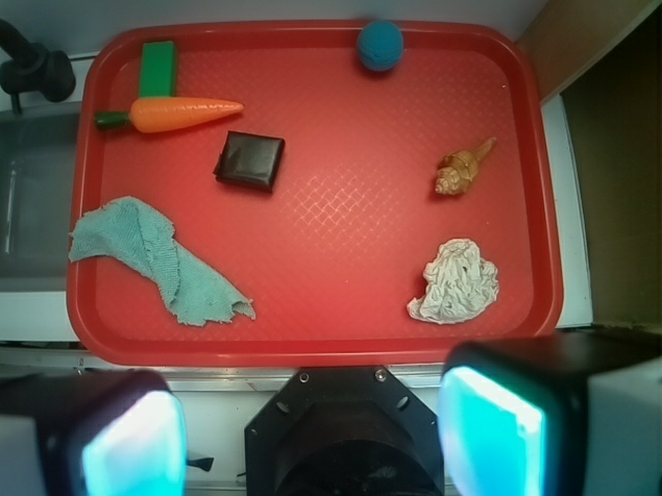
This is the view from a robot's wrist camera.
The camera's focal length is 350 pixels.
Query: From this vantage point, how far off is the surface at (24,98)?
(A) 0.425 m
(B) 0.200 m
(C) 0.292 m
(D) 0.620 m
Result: (C)
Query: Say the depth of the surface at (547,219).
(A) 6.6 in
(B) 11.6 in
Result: (B)
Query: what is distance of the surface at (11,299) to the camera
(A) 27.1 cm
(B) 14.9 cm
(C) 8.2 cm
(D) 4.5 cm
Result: (A)
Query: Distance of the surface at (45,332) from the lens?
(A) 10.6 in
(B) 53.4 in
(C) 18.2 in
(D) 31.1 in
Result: (A)
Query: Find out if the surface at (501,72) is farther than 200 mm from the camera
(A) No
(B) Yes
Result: (B)
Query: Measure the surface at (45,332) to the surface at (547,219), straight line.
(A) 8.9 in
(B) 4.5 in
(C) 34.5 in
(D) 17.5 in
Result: (D)
